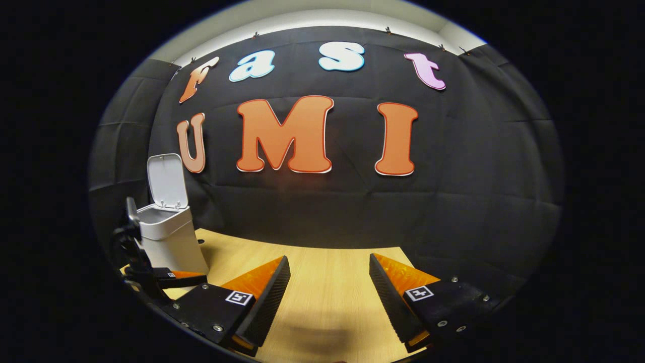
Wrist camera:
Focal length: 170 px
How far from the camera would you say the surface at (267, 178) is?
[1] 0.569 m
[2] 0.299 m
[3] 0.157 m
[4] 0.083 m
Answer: 1
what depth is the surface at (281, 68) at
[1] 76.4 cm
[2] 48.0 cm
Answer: 2
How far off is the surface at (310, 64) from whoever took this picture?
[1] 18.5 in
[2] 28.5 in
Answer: 1
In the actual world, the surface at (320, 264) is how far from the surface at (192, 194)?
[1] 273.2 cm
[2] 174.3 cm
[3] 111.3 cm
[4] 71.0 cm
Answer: 4
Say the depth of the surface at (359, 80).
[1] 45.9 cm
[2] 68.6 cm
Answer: 1
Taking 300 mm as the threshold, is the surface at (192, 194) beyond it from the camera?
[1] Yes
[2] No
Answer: 1
